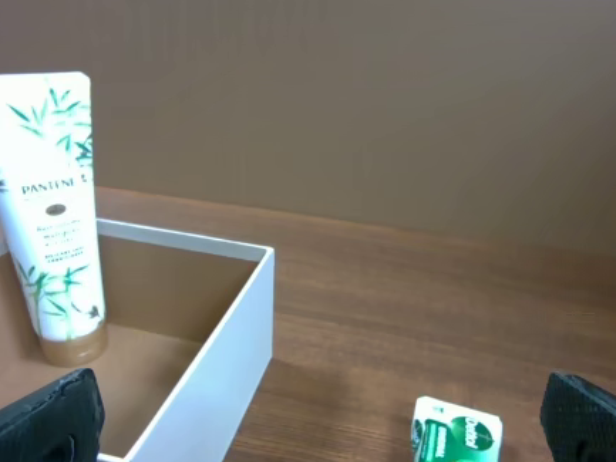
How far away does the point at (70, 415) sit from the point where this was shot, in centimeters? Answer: 8.5 cm
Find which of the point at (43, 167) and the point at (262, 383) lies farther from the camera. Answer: The point at (262, 383)
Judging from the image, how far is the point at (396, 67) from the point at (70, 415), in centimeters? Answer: 52.9 cm
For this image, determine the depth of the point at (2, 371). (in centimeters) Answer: 34.7 cm
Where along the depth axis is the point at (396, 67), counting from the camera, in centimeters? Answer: 54.0 cm
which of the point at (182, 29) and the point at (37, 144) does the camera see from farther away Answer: The point at (182, 29)
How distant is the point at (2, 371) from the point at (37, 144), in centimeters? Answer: 17.3 cm
